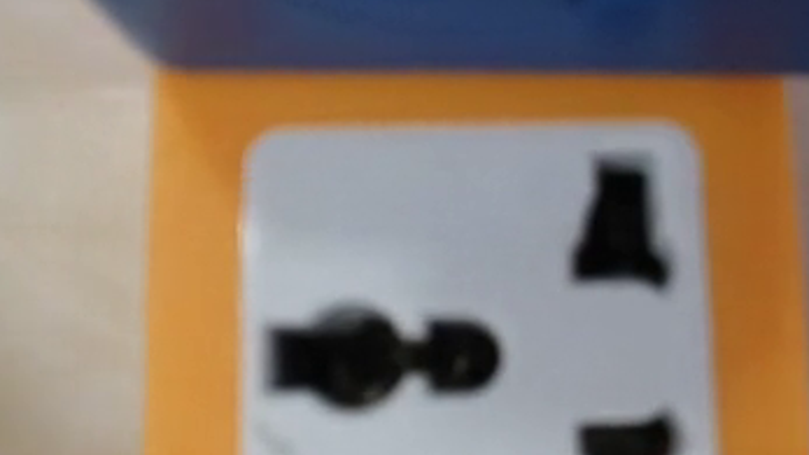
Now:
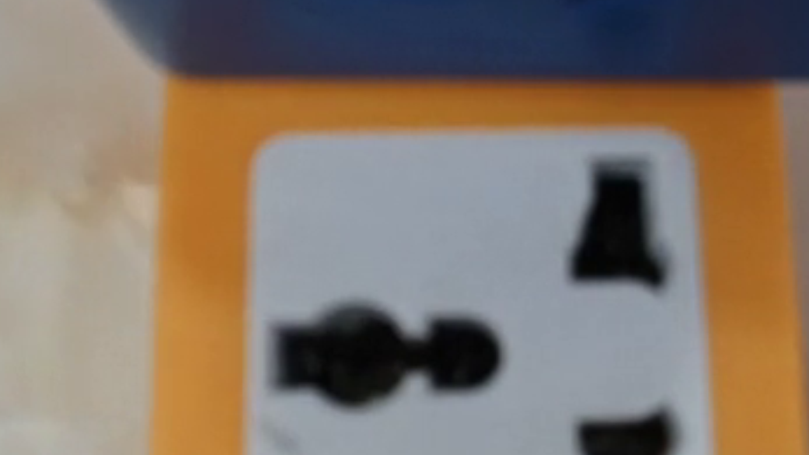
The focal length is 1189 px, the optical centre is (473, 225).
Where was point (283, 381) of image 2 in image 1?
moved
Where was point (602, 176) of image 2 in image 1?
moved
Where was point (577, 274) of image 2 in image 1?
moved
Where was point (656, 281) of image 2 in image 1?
moved
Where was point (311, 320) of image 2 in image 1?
moved
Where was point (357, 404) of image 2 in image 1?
moved
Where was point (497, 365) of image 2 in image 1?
moved
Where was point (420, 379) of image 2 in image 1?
moved
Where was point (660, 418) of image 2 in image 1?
moved
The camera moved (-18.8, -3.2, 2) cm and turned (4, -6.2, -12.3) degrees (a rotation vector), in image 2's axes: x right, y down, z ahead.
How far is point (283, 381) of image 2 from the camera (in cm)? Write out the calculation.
Same point in image 1: it moved, so can't triangulate
Depth by eye ~ 8.5 cm
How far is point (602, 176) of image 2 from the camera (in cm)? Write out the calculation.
Same point in image 1: it moved, so can't triangulate
Depth by eye ~ 8.8 cm
